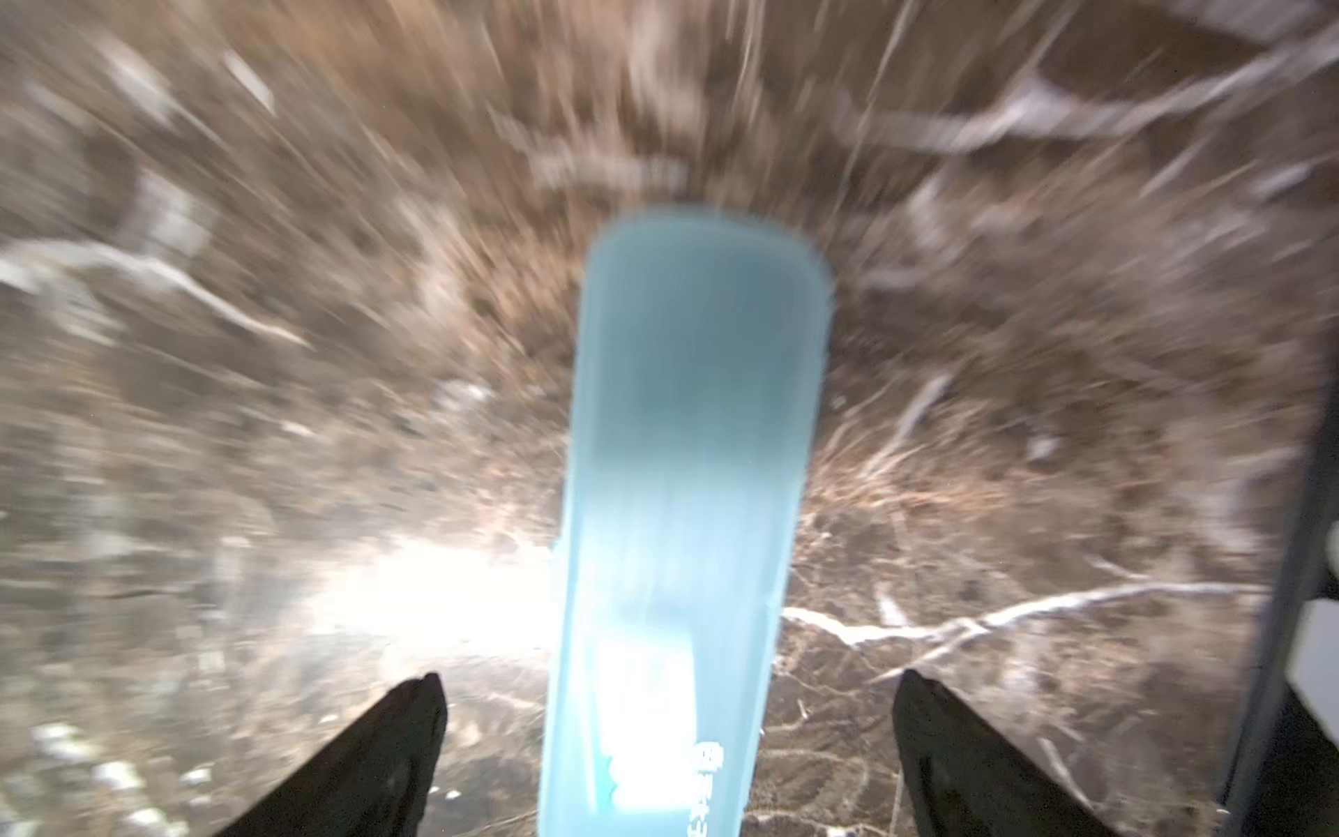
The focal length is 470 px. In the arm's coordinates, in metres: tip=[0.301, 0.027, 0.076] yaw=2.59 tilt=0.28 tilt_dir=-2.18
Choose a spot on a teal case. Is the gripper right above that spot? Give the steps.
Teal case: pixel (704, 298)
Going straight down, the gripper lands at: (663, 562)
Error right in the image ≈ 0.013 m
Error up in the image ≈ 0.078 m
Image right, in the arm's axes = (cos(yaw), sin(yaw)) = (cos(2.59), sin(2.59)) = (-0.852, 0.524)
Image up, in the arm's axes = (-sin(yaw), cos(yaw)) = (-0.524, -0.852)
Move = error right × image right + error up × image up = 0.013 × (-0.852, 0.524) + 0.078 × (-0.524, -0.852) = (-0.052, -0.060) m
Target = tip + move = (0.301, 0.027) + (-0.052, -0.060) = (0.249, -0.033) m
Length of the move = √((-0.052)² + (-0.060)²) = 0.079 m
Lined up (within 0.02 m)? 0.079 ≥ 0.02, so no
